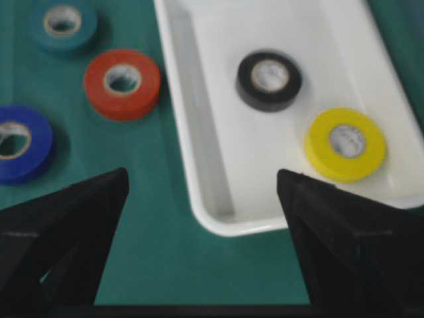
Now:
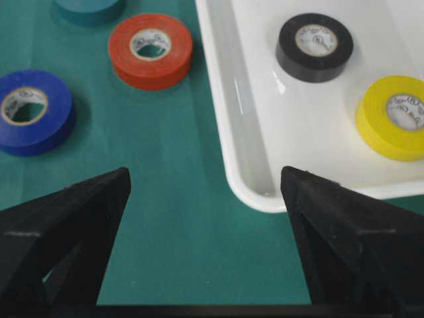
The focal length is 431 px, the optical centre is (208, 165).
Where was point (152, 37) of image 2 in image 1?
[124, 72]
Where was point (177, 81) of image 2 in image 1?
[148, 112]
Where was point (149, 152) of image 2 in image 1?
hidden
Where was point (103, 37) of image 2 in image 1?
[79, 70]
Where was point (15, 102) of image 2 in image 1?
[0, 136]
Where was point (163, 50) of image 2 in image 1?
[135, 84]
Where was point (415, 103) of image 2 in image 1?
[355, 132]
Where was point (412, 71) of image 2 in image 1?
[354, 100]
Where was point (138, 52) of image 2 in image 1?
[112, 86]
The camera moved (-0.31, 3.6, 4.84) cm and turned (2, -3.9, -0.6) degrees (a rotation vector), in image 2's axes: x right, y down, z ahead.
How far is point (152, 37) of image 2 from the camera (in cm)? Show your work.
Same point in image 1: (124, 72)
Lens distortion: small
Without the rotation = (124, 72) rotated by (-2, 3.9, 0.6) degrees = (155, 88)
Shift in y = 88 - 37 = 51 px
Pixels from centre = 88 - 165 = -77 px
Depth = (focal length * move down - pixels from centre * move ahead) / shift = (431 * 3.6 - (-77) * 4.84) / 51 = (1551.6 - (-372.68)) / 51 = 1924.28 / 51 = 37.7 cm
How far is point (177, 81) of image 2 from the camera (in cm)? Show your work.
Same point in image 1: (148, 112)
Lens distortion: small
Without the rotation = (148, 112) rotated by (-2, 3.9, 0.6) degrees = (178, 127)
Shift in y = 127 - 81 = 46 px
Pixels from centre = 127 - 165 = -38 px
Depth = (focal length * move down - pixels from centre * move ahead) / shift = (431 * 3.6 - (-38) * 4.84) / 46 = (1551.6 - (-183.92)) / 46 = 1735.52 / 46 = 37.7 cm
